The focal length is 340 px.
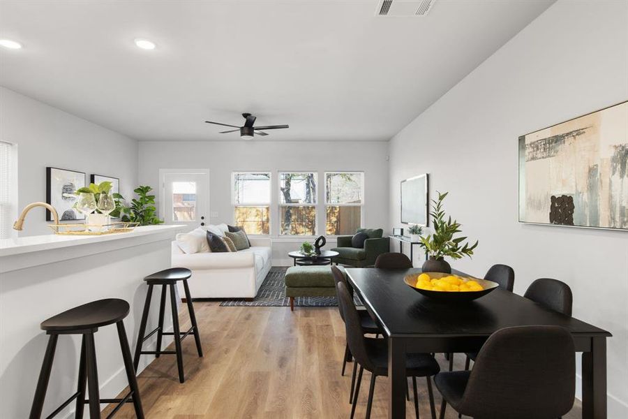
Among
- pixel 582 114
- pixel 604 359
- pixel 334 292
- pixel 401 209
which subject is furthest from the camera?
pixel 401 209

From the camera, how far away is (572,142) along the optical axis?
2209 mm

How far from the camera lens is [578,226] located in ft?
7.13

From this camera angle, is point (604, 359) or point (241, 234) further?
point (241, 234)

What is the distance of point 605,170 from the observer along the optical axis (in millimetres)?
1962

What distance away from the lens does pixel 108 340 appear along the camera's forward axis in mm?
2242

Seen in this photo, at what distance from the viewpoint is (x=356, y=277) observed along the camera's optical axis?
8.11 ft

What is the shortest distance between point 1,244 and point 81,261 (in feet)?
1.60

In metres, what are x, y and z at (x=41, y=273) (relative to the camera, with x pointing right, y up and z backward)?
(-1.32, -0.31, -1.66)

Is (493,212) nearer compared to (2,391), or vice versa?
(2,391)

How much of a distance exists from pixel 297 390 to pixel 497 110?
114 inches

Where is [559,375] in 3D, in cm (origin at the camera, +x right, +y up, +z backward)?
(88, -59, -123)

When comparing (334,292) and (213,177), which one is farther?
(213,177)

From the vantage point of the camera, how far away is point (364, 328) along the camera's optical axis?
2373 mm

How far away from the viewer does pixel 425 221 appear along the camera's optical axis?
4.99m

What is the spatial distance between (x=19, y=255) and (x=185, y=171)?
6197mm

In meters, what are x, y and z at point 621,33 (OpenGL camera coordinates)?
(1.69, 0.97, -1.88)

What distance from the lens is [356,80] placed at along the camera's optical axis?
3.81 meters

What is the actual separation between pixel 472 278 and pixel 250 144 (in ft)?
20.2

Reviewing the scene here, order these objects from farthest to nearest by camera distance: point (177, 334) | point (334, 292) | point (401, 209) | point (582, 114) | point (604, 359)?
point (401, 209)
point (334, 292)
point (177, 334)
point (582, 114)
point (604, 359)

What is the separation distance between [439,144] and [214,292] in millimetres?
3617

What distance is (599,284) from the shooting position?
2.06 metres

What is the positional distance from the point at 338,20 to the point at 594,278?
8.03 ft
